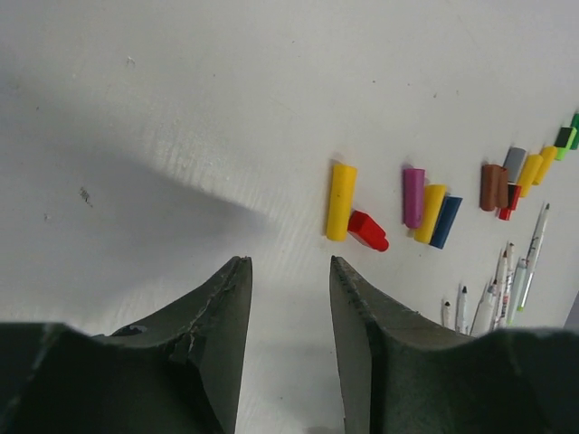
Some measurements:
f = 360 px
The camera's distance to the surface at <423, 187> is greater than its distance to the red cap at <366, 229> by 3.9 cm.
Of the pair the yellow cap at <342, 201> and the purple cap at <414, 195>, the one farther out is the purple cap.
Out of the blue cap at <446, 221> and the surface at <526, 279>, closest to the camera is the blue cap at <446, 221>.
Relative to the camera, the surface at <495, 273> sits at a depth of 37.2 cm.
The surface at <325, 240> is at a depth of 20.1 cm.
From where the picture was taken, the surface at <197, 185> is about 14.6 cm away.
